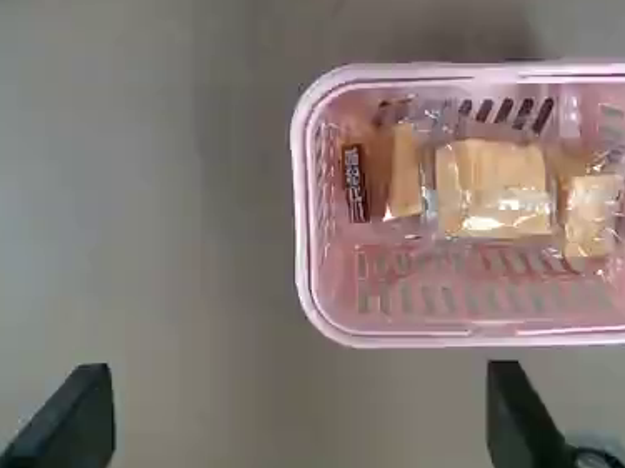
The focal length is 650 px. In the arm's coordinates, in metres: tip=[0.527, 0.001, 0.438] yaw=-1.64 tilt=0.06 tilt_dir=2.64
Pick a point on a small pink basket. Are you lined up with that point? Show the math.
Small pink basket: pixel (362, 293)
Going straight down, the gripper lands at: (344, 123)
Error right in the image ≈ 0.015 m
Error up in the image ≈ -0.133 m
Image right, in the arm's axes = (cos(yaw), sin(yaw)) = (cos(-1.64), sin(-1.64)) = (-0.069, -0.998)
Image up, in the arm's axes = (-sin(yaw), cos(yaw)) = (0.998, -0.069)
Move = error right · image right + error up · image up = 0.015 · (-0.069, -0.998) + (-0.133) · (0.998, -0.069) = (-0.134, -0.006) m
Goal = tip + move = (0.527, 0.001) + (-0.134, -0.006) = (0.393, -0.005) m
Distance to move = √((-0.134)² + (-0.006)²) = 0.134 m
Lined up (within 0.02 m)? 0.134 ≥ 0.02, so no
